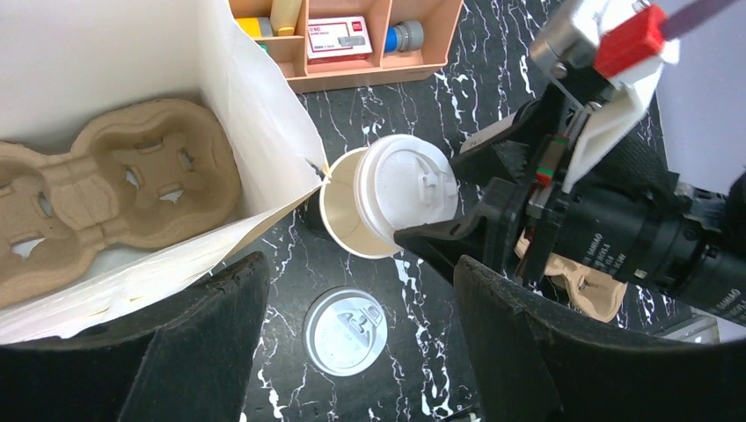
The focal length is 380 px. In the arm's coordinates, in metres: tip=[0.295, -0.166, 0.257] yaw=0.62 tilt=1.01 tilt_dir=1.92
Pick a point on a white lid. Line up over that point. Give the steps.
White lid: pixel (405, 188)
Where the gripper would land: (263, 250)
Offset right in the picture ≈ 0.083 m
Offset up in the picture ≈ 0.049 m
Picture right, in the arm's axes = (cos(yaw), sin(yaw)) = (cos(0.62), sin(0.62)) = (0.814, 0.581)
Picture up, in the arm's axes = (-sin(yaw), cos(yaw)) = (-0.581, 0.814)
Move = offset right × picture right + offset up × picture up = 0.083 × (0.814, 0.581) + 0.049 × (-0.581, 0.814) = (0.039, 0.088) m
New position = tip + move = (0.295, -0.166) + (0.039, 0.088) = (0.334, -0.078) m
Distance to move = √(0.039² + 0.088²) = 0.096 m
Lined up to begin with (within 0.02 m)? 0.096 ≥ 0.02, so no
